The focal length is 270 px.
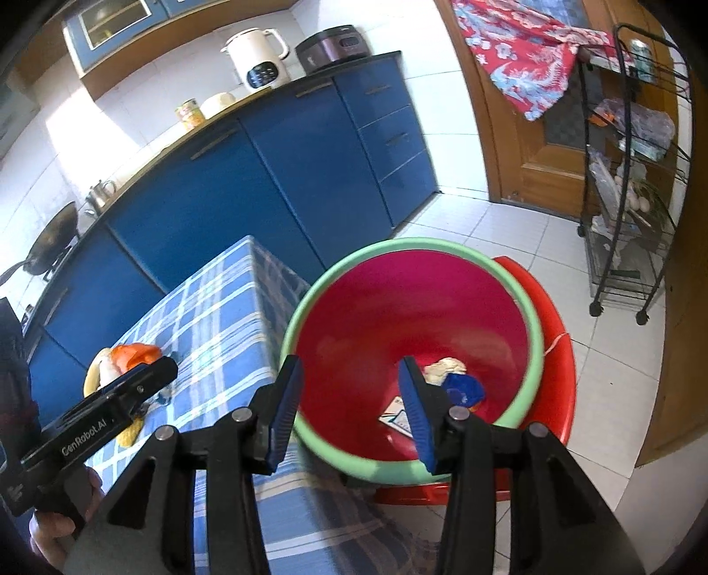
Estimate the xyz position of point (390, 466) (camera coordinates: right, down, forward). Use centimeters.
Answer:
(2.4, 11.2, 14.8)

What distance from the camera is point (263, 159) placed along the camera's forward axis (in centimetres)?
70.8

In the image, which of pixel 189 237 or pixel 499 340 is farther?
pixel 189 237

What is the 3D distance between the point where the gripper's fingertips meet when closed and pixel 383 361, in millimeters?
298

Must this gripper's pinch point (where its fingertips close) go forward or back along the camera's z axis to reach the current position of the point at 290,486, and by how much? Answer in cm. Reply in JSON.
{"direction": "forward", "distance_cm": 1.9}

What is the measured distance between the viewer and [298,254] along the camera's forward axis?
2.994 feet

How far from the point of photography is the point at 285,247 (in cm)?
86.8

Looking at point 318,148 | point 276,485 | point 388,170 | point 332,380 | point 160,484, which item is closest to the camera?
point 160,484

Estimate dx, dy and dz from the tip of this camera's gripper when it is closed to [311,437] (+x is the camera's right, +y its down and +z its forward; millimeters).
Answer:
(-32, 73, 54)

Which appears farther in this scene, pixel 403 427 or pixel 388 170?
pixel 388 170

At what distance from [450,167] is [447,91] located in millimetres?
399

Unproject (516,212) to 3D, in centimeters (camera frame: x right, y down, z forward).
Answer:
(73.7, -35.8, 102.2)

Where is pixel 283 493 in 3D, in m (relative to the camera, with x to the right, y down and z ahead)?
(-0.048, 0.139, 0.146)

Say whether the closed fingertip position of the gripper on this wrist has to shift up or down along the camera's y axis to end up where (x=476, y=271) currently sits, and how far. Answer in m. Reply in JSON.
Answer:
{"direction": "up", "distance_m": 0.059}

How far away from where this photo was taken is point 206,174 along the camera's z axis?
2.018 feet

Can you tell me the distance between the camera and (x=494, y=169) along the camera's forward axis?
3.248ft

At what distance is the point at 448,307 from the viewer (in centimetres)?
33.4

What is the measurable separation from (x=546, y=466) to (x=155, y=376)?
0.683 ft

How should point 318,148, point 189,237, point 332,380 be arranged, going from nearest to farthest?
point 332,380, point 189,237, point 318,148

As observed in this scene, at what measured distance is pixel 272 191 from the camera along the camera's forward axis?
76.8 cm

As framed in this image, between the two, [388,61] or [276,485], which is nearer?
[276,485]

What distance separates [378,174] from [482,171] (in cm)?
50.3

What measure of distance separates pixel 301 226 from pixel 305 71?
0.796 m

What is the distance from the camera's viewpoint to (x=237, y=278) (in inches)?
14.59

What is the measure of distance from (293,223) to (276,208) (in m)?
0.081

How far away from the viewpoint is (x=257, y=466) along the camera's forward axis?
0.064m

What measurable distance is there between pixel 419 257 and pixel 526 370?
0.177 metres
